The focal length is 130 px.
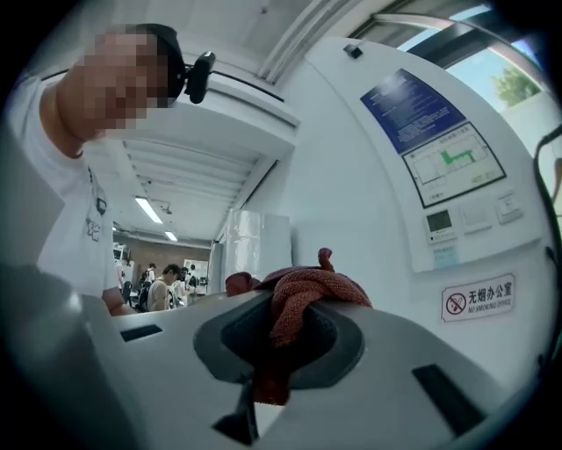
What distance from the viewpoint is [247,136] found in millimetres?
958

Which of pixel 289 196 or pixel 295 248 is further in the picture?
pixel 289 196

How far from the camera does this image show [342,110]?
0.660 metres

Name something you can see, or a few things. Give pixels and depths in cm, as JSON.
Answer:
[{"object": "cloth", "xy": [303, 294], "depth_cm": 8.7}]

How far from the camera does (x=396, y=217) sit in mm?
393

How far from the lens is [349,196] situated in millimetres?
579

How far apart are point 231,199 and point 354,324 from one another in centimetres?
270.1

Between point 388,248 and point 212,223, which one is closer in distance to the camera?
point 388,248

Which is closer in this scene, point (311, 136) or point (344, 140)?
point (344, 140)

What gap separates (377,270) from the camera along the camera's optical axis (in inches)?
16.71

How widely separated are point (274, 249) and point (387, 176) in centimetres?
63.7

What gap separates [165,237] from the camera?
14.244 feet

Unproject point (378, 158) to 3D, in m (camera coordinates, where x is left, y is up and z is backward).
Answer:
(-0.411, 0.283, -0.469)

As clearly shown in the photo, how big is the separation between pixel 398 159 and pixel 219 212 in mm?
3210

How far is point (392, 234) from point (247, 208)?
1.899m

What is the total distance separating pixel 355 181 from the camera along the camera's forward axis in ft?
1.844

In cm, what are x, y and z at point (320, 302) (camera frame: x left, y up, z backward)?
(-2.6, -5.4, -8.3)

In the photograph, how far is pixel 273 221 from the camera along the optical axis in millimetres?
774
